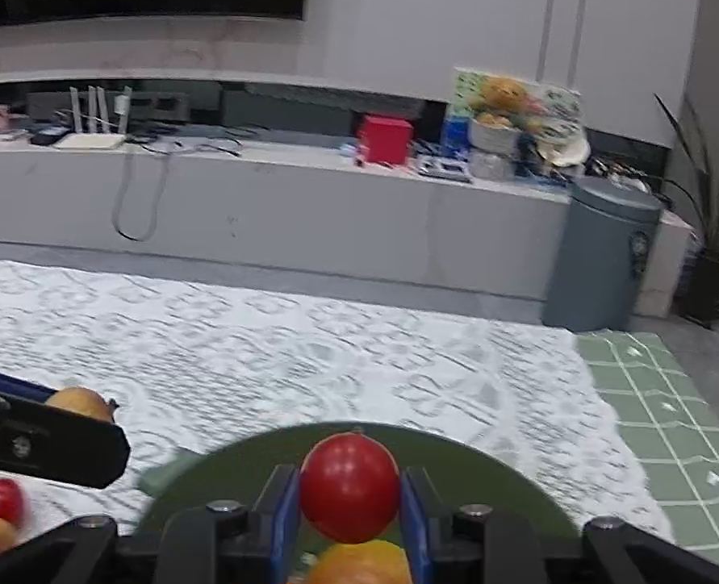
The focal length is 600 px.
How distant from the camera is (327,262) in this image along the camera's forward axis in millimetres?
1682

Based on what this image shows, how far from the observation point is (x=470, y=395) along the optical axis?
1.580ft

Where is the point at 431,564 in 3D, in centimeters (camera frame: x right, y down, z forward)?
(1.2, 4.6, 9.5)

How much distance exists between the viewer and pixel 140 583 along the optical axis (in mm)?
84

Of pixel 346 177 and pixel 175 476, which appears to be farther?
pixel 346 177

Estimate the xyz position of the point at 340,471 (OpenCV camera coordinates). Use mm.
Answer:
(-5, 43, 140)

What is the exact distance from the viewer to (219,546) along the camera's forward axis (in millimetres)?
92

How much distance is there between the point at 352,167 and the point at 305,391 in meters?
1.233

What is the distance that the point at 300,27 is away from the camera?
165.8 cm

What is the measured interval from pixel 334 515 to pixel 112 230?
66.66 inches

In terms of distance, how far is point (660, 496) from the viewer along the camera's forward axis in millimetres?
381

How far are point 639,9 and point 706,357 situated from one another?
106.9cm

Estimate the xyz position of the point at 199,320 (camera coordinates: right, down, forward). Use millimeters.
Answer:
(-148, 25, 548)

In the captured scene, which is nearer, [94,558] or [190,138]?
[94,558]

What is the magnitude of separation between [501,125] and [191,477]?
62.24 inches

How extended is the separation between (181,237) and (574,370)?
1345 millimetres

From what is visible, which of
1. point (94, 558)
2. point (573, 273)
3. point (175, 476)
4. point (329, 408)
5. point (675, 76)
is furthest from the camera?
point (675, 76)

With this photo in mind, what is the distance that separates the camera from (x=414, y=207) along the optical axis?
63.56 inches

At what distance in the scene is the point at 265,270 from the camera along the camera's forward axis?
5.512 ft

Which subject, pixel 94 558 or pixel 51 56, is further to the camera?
pixel 51 56

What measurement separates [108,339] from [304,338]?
6.91 inches

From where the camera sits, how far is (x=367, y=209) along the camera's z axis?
1.622 meters

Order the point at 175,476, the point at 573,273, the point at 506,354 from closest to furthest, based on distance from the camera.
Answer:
the point at 175,476 < the point at 506,354 < the point at 573,273
